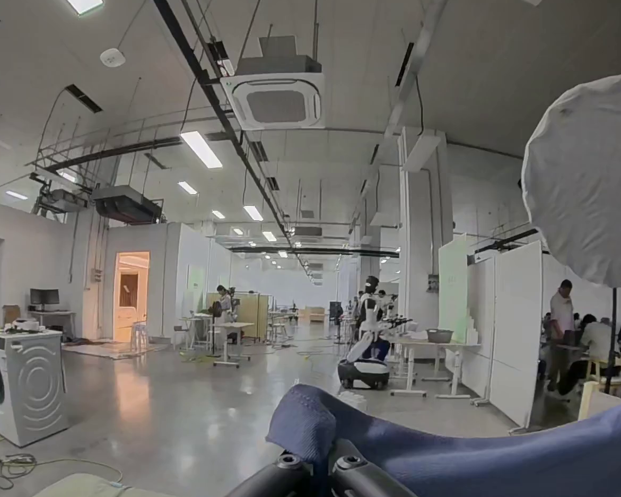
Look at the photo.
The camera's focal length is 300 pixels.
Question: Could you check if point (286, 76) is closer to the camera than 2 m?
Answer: No

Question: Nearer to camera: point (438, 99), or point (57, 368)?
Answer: Point (57, 368)

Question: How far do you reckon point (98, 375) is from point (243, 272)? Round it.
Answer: 4.5 m

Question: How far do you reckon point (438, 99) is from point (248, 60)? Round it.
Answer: 3.9 m

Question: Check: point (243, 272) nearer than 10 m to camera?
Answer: Yes

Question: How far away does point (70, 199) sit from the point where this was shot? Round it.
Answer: 5.7 m

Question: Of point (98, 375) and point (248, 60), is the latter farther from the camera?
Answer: No

